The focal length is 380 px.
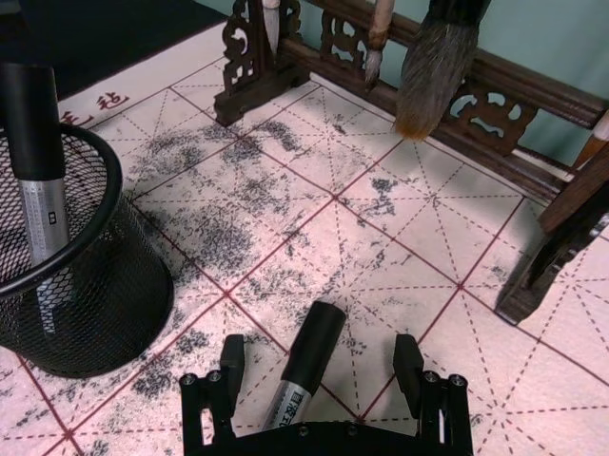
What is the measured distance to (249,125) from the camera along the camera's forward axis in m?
0.311

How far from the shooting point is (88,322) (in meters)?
0.159

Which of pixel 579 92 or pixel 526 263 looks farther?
pixel 526 263

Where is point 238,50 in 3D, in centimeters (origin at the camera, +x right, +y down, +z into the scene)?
(-4.8, -13.2, 27.8)

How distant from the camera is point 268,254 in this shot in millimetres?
237

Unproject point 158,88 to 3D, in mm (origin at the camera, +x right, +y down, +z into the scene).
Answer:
(-131, -127, 339)

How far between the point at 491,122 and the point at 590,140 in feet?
0.163

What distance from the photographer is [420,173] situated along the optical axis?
28.2cm

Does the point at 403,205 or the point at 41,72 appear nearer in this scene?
the point at 41,72

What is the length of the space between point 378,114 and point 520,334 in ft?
0.664

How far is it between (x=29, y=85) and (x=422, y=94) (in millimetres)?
173

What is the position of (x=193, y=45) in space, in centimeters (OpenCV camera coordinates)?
(-11.1, -18.7, 38.0)

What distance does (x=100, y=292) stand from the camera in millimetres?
154

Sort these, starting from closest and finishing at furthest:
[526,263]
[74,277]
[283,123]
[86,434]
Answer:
[74,277] → [86,434] → [526,263] → [283,123]

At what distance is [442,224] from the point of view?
0.254m

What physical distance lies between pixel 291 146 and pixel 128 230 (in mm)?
161

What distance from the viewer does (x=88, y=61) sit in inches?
14.43

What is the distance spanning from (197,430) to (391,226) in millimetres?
176

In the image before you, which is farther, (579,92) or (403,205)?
(403,205)

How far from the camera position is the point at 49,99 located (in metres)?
0.154

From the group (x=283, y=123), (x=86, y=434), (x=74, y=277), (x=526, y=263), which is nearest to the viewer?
(x=74, y=277)

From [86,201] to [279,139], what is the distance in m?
0.151

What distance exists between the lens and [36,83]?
0.485ft
